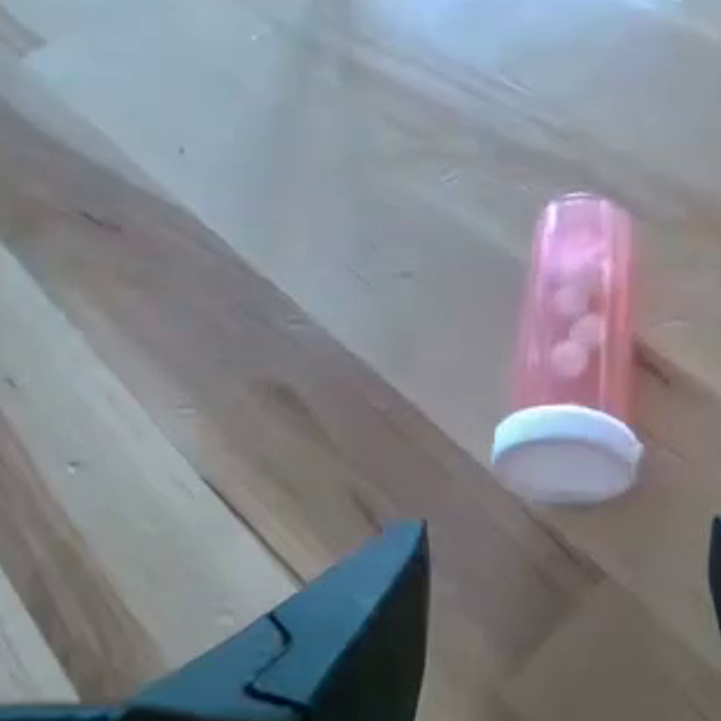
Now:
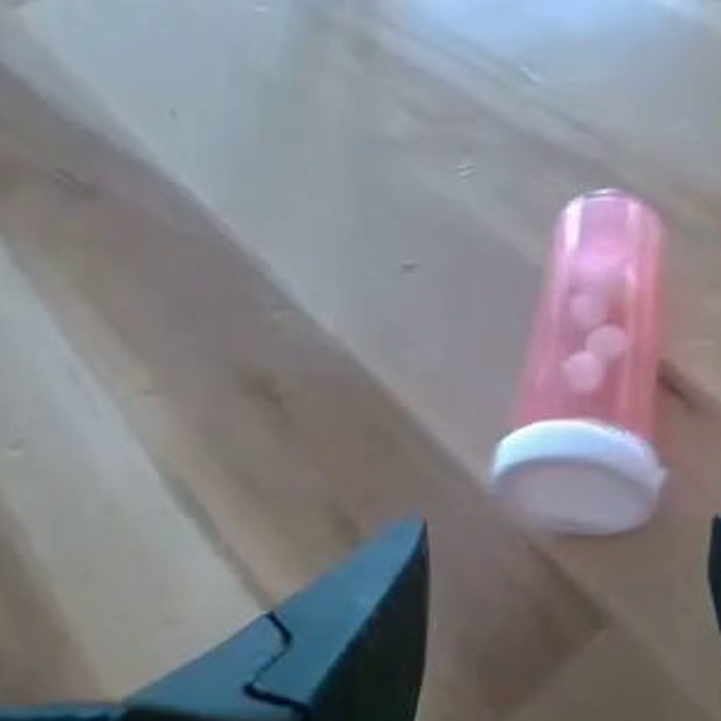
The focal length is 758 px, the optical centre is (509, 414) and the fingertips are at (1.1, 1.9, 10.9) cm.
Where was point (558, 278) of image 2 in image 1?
[541, 276]
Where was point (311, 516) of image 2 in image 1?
[338, 506]
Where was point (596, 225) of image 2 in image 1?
[571, 225]
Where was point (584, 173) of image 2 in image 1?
[562, 174]
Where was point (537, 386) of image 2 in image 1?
[527, 373]
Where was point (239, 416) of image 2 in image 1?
[264, 422]
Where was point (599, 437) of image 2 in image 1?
[585, 418]
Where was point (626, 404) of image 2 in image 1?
[607, 384]
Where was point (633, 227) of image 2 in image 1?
[606, 225]
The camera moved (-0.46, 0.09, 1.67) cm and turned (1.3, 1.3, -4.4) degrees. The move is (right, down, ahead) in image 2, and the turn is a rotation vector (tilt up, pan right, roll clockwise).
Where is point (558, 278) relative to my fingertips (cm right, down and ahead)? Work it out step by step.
Match in image 1: (541, 276)
Lens distortion: small
Corrected for the turn = (541, 276) rotated by (-1.3, -1.3, 4.4) degrees = (533, 296)
Disparity in x = 533 − 558 = -25 px
Pixels from centre = 533 − 509 = 24 px
Depth = (focal length × move right − pixels from centre × move ahead) ÷ disparity = (758 × (-0.46) − 24 × 1.67) ÷ (-25) = (-348.68 − 40.08) ÷ (-25) = -388.76 ÷ (-25) = 15.6 cm
Right of the camera = (x − centre x) × depth ÷ focal length = (558 − 509) × 15.6 ÷ 758 = 1.0 cm
Down from the camera = (y − centre y) × depth ÷ focal length = (278 − 414) × 15.6 ÷ 758 = -2.8 cm
Offset = (right, down, depth) − fingertips = (1.0, -2.8, 15.6) − (1.1, 1.9, 10.9) = (-0.1, -4.7, 4.7) cm
Between the fingers? no
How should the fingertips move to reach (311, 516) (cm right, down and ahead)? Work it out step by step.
Match in image 1: (338, 506)
Lens distortion: small
Corrected for the turn = (338, 506) rotated by (-1.3, -1.3, 4.4) degrees = (312, 510)
Disparity in y = 510 − 516 = -6 px, too small to triangulate
Depth ≈ 13.8 cm
Right of the camera = (x − centre x) × depth ÷ focal length = (311 − 509) × 13.8 ÷ 758 = -3.6 cm
Down from the camera = (y − centre y) × depth ÷ focal length = (516 − 414) × 13.8 ÷ 758 = 1.9 cm
Offset = (right, down, depth) − fingertips = (-3.6, 1.9, 13.8) − (1.1, 1.9, 10.9) = (-4.7, 0.0, 2.9) cm
Between the fingers? no
